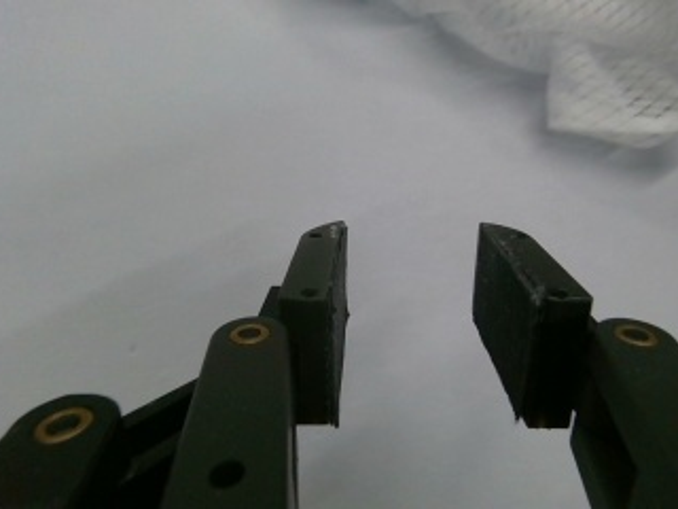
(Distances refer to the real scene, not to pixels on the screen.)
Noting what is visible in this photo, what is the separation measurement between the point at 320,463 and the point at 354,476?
1.0cm

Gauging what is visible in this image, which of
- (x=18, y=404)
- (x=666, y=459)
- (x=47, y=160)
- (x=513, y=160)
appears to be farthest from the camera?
(x=513, y=160)

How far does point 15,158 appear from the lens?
16.1 cm

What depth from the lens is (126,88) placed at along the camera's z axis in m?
0.183

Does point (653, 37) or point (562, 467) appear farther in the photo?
point (653, 37)

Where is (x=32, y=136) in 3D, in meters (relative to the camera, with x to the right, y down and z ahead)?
(-0.106, -0.041, 0.166)

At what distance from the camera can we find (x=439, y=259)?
0.555ft

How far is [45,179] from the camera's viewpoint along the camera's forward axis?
159 mm

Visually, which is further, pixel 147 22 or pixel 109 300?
pixel 147 22

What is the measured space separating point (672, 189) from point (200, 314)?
0.218 metres

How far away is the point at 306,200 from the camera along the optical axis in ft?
0.564

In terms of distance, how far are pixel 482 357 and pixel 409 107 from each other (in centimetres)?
11.4

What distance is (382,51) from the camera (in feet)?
0.714

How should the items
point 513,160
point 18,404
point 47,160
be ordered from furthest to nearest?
point 513,160
point 47,160
point 18,404

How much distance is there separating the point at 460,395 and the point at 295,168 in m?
0.101

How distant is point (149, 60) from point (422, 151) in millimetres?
118

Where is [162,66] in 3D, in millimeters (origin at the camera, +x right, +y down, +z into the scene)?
(-71, -76, 190)

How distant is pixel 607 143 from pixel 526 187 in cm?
6.0

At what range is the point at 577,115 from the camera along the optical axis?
0.195 m

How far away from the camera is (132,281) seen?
0.485 ft

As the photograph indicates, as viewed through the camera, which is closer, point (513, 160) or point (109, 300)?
point (109, 300)

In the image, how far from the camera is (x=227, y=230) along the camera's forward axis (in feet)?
0.529

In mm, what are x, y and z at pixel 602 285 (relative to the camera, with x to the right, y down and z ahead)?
(105, 12, 177)
